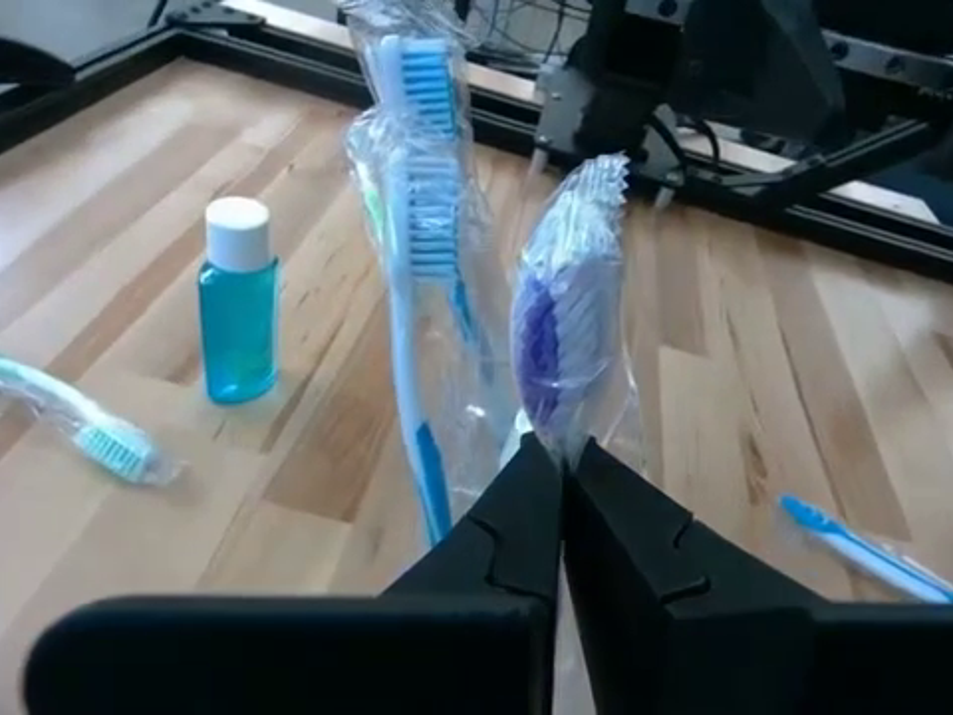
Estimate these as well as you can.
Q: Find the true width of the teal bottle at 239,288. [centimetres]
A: 3 centimetres.
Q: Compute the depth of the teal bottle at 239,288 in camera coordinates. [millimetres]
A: 247 millimetres.
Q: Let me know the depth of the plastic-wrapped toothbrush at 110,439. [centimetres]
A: 24 centimetres.
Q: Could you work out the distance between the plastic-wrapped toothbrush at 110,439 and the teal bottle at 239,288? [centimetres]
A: 8 centimetres.
